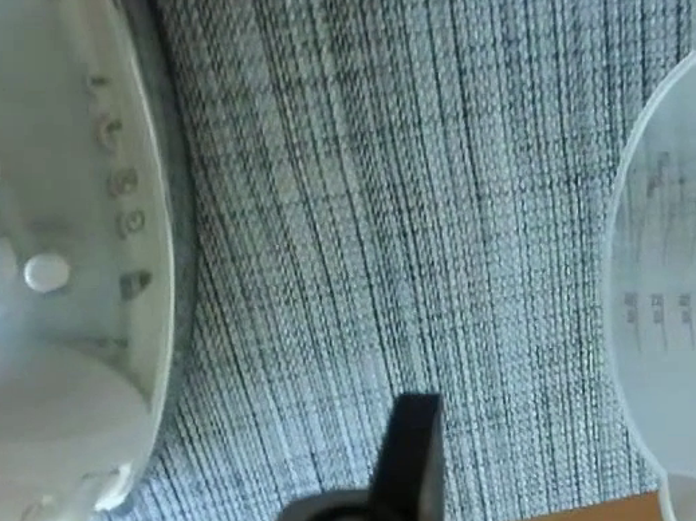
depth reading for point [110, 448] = 0.29 m.
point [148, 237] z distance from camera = 0.28 m.
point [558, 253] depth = 0.33 m.
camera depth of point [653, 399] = 0.33 m.
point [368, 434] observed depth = 0.36 m.
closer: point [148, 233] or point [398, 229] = Point [148, 233].
